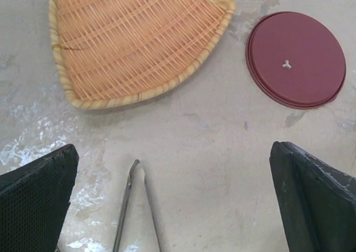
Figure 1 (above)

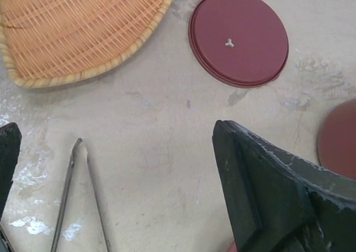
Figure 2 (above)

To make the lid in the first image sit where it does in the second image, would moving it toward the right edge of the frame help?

no

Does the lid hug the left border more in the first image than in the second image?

no

